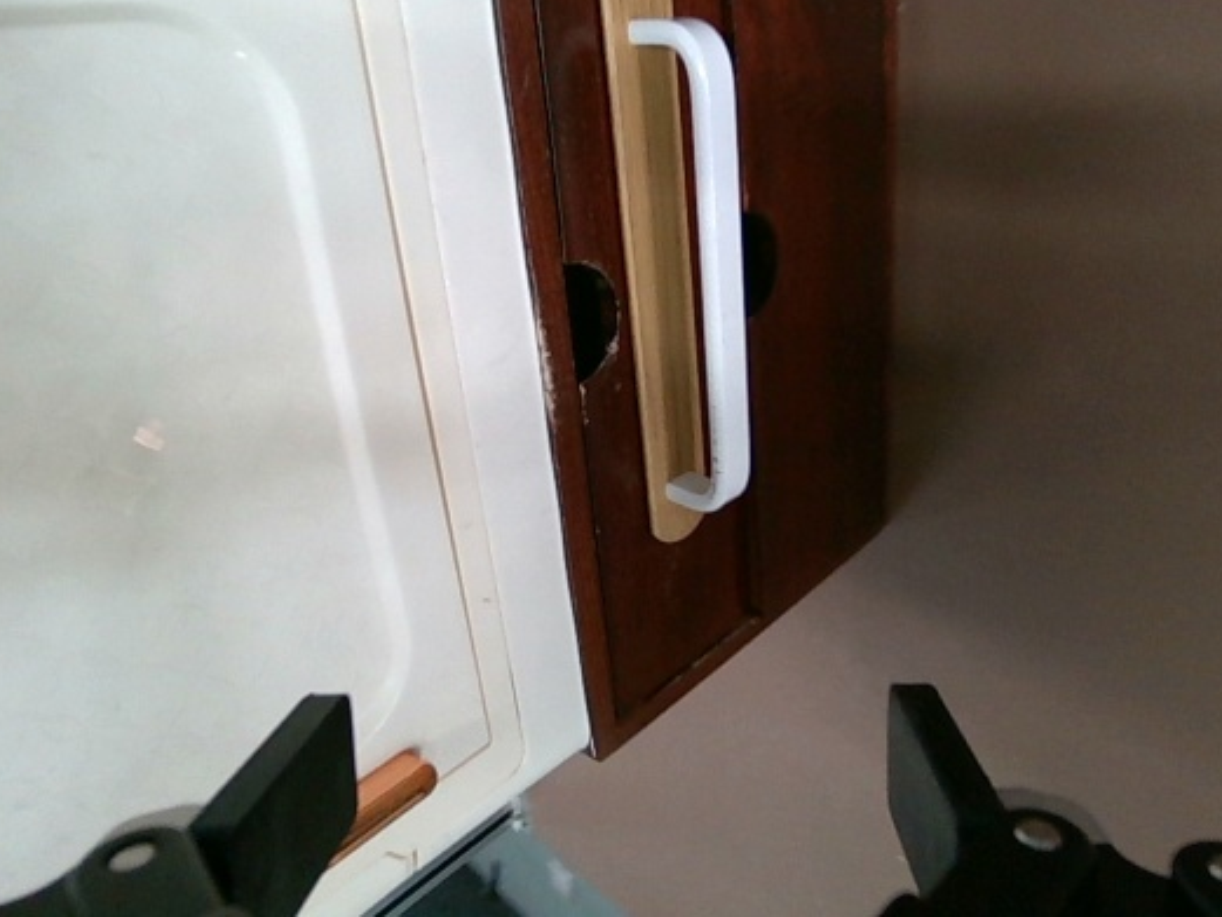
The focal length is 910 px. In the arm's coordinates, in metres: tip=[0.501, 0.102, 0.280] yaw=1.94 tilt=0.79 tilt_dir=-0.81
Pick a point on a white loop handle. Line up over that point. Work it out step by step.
White loop handle: pixel (709, 259)
Going straight down, the gripper lands at: (1148, 267)
Offset right in the image ≈ -0.084 m
Offset up in the image ≈ 0.026 m
Image right, in the arm's axes = (cos(yaw), sin(yaw)) = (cos(1.94), sin(1.94)) = (-0.361, 0.933)
Image up, in the arm's axes = (-sin(yaw), cos(yaw)) = (-0.933, -0.361)
Move = offset right × image right + offset up × image up = -0.084 × (-0.361, 0.933) + 0.026 × (-0.933, -0.361) = (0.006, -0.088) m
New position = tip + move = (0.501, 0.102) + (0.006, -0.088) = (0.507, 0.014) m
Length of the move = √(0.006² + (-0.088)²) = 0.088 m
Lined up before moving (within 0.02 m)? 0.088 ≥ 0.02, so no
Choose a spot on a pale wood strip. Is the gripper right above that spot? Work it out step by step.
Pale wood strip: pixel (655, 355)
Going straight down, the gripper lands at: (1148, 267)
Offset right in the image ≈ -0.110 m
Offset up in the image ≈ -0.015 m
Image right, in the arm's axes = (cos(yaw), sin(yaw)) = (cos(1.94), sin(1.94)) = (-0.361, 0.933)
Image up, in the arm's axes = (-sin(yaw), cos(yaw)) = (-0.933, -0.361)
Move = offset right × image right + offset up × image up = -0.110 × (-0.361, 0.933) + (-0.015) × (-0.933, -0.361) = (0.054, -0.097) m
New position = tip + move = (0.501, 0.102) + (0.054, -0.097) = (0.555, 0.005) m
Length of the move = √(0.054² + (-0.097)²) = 0.111 m
Lined up (within 0.02 m)? 0.111 ≥ 0.02, so no
